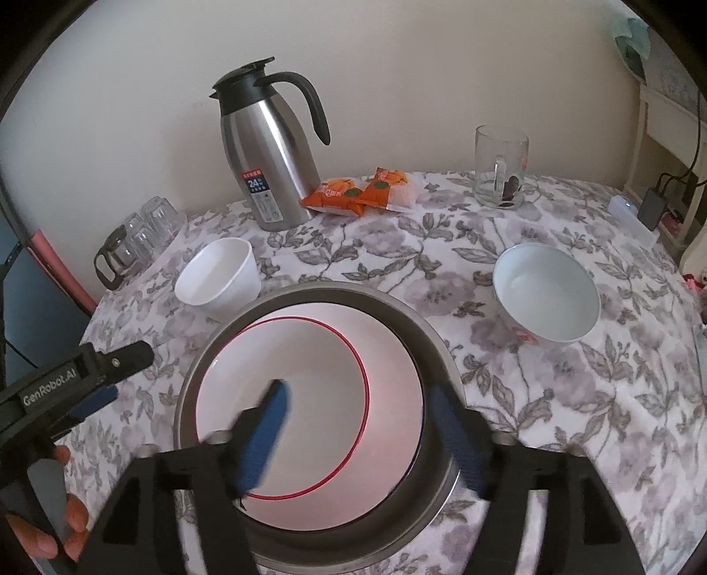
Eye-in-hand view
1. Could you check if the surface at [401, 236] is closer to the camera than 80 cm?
Yes.
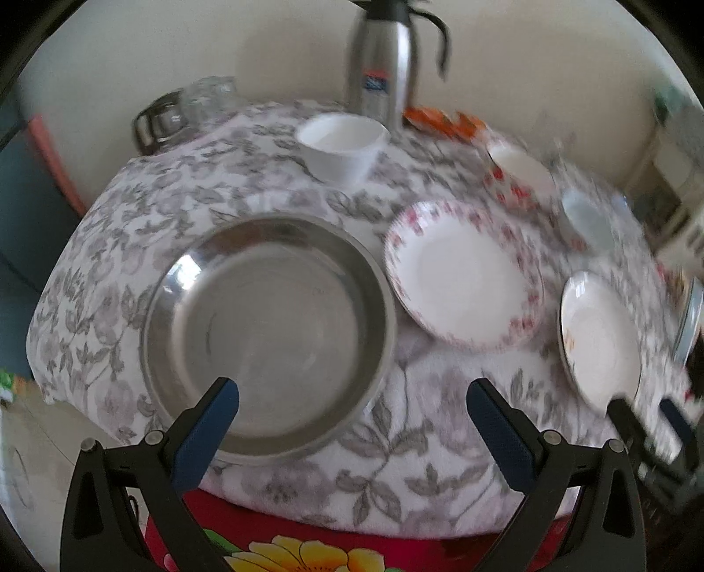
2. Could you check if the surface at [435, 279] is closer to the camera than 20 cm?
No.
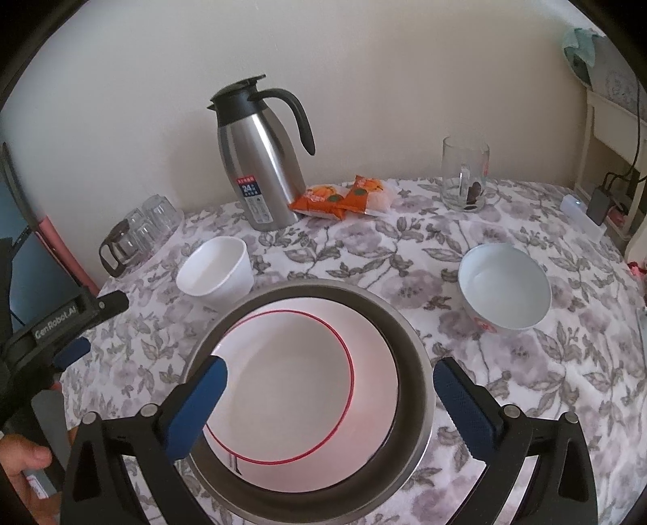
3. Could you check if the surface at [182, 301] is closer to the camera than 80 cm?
Yes.
